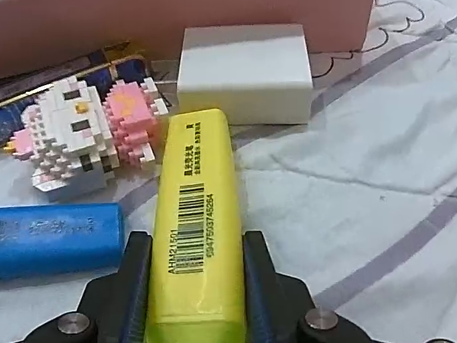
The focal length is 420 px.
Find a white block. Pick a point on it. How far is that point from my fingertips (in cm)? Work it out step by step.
Where the fingertips would meet: at (196, 256), depth ≈ 12.9 cm
White block: at (244, 76), depth ≈ 14.8 cm
Ahead = object depth − fingertip depth = 14.8 − 12.9 = 1.9 cm
Right of the fingertips ≈ 1.8 cm
Down from the fingertips ≈ -6.1 cm
Straight-line distance = √(ahead² + right² + down²) = √(1.9² + 1.8² + (-6.1)²) = 6.6 cm
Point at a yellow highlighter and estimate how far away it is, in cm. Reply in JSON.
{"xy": [198, 220], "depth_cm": 11.3}
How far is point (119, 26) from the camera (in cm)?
16.9
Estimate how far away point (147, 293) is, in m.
0.10
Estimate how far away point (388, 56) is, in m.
0.18
